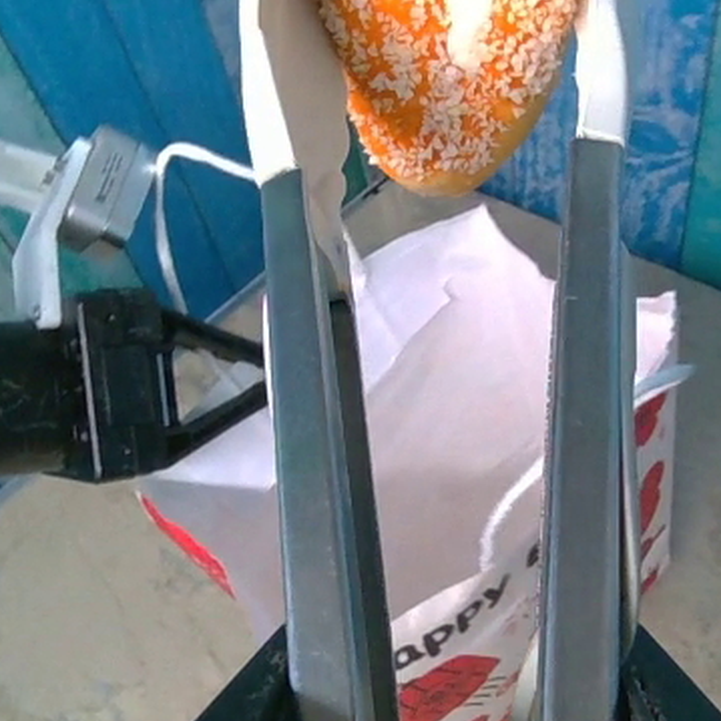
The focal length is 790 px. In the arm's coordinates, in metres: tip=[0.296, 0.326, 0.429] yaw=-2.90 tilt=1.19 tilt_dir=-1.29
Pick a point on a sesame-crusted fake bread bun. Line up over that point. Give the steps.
Sesame-crusted fake bread bun: pixel (444, 33)
Where the gripper would land: below the picture
Offset right in the picture ~ 0.001 m
Offset up in the picture ~ 0.097 m
Picture right, in the arm's axes = (cos(yaw), sin(yaw)) = (cos(-2.90), sin(-2.90)) = (-0.971, -0.239)
Picture up, in the arm's axes = (-sin(yaw), cos(yaw)) = (0.239, -0.971)
Move = offset right * picture right + offset up * picture up = 0.001 * (-0.971, -0.239) + 0.097 * (0.239, -0.971) = (0.022, -0.094) m
New position = tip + move = (0.296, 0.326) + (0.022, -0.094) = (0.318, 0.232) m
Distance to move = sqrt(0.022**2 + (-0.094)**2) = 0.097 m
Lined up before moving (within 0.02 m)? 0.097 >= 0.02, so no
